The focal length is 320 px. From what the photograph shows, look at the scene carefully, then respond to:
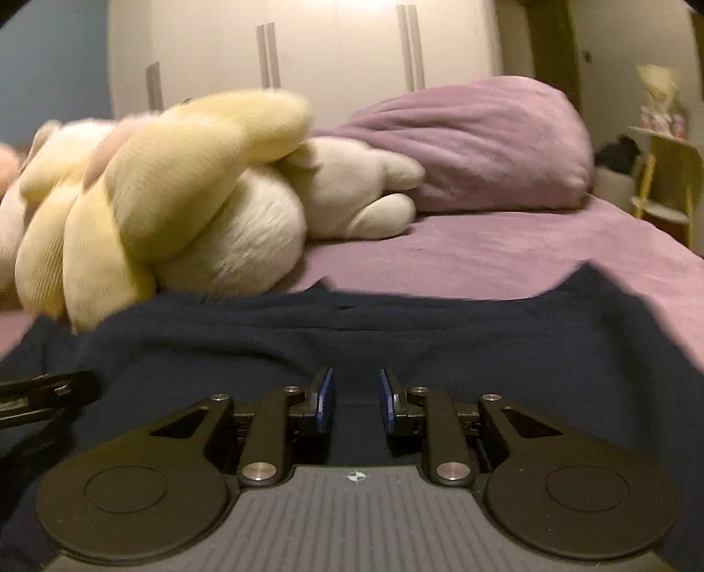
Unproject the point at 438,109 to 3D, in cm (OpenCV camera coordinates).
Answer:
(13.5, -30.8, 45.8)

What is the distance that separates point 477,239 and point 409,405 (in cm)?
31.1

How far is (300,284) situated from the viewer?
1.050ft

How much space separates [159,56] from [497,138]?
211.6 cm

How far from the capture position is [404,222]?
1.293 ft

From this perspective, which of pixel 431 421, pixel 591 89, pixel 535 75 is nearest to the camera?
pixel 431 421

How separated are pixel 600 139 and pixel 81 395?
2937 mm

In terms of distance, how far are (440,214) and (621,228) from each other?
0.935 ft

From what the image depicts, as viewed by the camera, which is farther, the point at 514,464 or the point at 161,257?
the point at 161,257

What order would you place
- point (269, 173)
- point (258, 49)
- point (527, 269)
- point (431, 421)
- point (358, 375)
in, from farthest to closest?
point (258, 49) → point (269, 173) → point (527, 269) → point (358, 375) → point (431, 421)

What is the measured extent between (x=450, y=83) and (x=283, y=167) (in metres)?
1.587

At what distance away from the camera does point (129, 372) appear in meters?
0.142

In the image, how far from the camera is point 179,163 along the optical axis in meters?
0.222

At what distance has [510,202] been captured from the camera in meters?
0.433

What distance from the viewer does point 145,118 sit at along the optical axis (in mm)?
308

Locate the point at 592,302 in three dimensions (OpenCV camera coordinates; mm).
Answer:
(138, 2, 155)

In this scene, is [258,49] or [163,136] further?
[258,49]

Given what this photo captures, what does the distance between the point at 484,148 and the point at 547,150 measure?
105 millimetres

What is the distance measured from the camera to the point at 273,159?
32.9 centimetres

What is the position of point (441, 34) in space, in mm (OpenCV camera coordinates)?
(468, -1424, 1288)

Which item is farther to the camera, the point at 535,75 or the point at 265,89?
the point at 535,75

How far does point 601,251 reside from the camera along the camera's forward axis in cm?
29.7

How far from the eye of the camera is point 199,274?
0.863 ft
